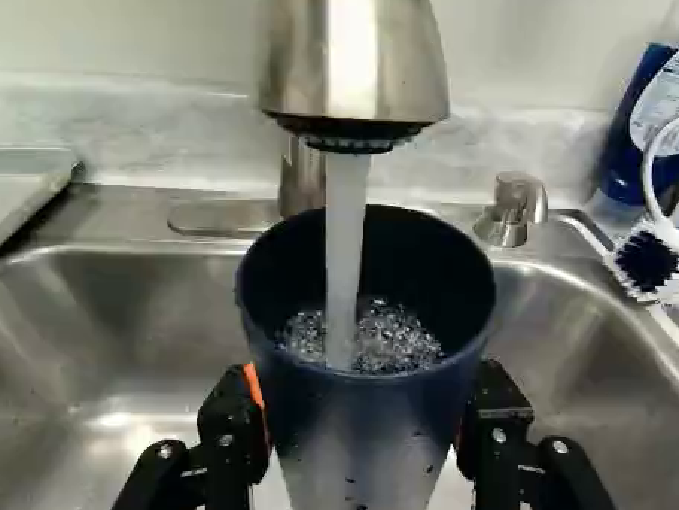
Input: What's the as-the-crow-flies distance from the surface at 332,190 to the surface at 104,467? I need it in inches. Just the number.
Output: 16.1
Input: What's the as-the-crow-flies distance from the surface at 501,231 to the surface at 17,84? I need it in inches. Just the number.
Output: 19.2
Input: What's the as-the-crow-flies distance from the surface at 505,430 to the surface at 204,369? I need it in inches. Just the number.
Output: 13.4
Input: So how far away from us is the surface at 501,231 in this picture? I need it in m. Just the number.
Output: 0.343
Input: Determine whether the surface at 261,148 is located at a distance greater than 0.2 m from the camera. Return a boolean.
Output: true
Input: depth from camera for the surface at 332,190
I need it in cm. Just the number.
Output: 10.3
